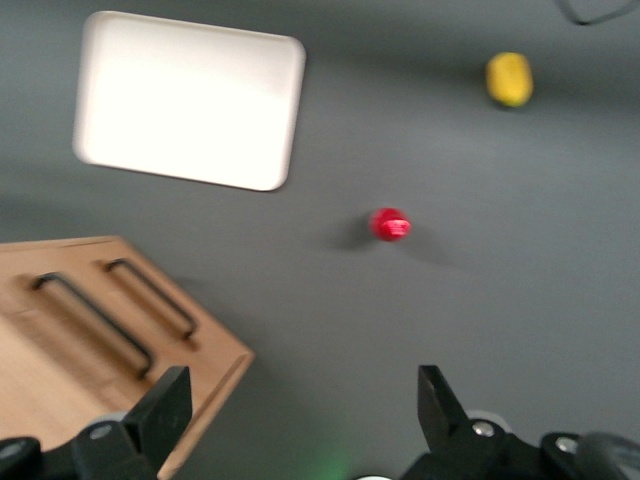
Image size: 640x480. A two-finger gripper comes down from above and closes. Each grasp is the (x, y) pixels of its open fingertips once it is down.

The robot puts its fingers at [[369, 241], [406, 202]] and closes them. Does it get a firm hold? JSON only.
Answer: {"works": true}

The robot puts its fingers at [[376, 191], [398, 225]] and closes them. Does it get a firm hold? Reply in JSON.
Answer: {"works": false, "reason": "finger_hits_object"}

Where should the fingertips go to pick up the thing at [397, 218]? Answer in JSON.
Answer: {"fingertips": [[376, 212], [408, 237]]}

